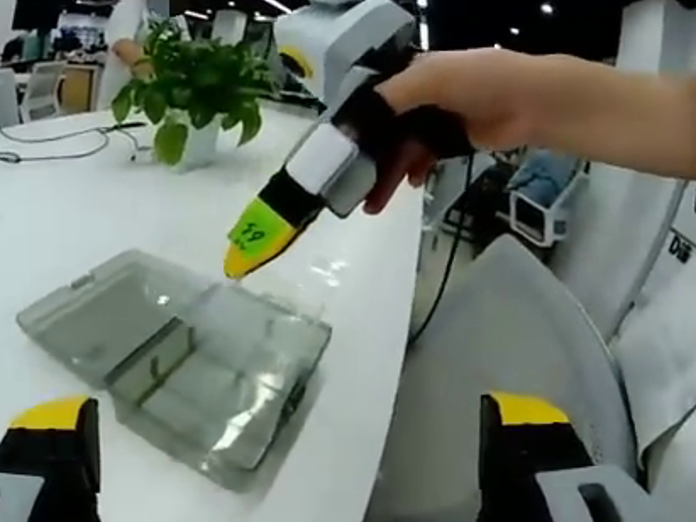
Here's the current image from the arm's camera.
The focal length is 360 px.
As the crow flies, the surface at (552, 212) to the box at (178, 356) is 243.2 cm.
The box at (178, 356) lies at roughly 27.3 cm from the camera.
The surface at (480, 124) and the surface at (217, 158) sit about 75.6 cm from each other.
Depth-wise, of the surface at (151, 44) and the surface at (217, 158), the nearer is the surface at (151, 44).
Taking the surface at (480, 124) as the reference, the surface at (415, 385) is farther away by 16.5 cm.
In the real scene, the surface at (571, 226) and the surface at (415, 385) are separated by 257.1 cm, point to point.
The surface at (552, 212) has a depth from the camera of 211.4 cm.
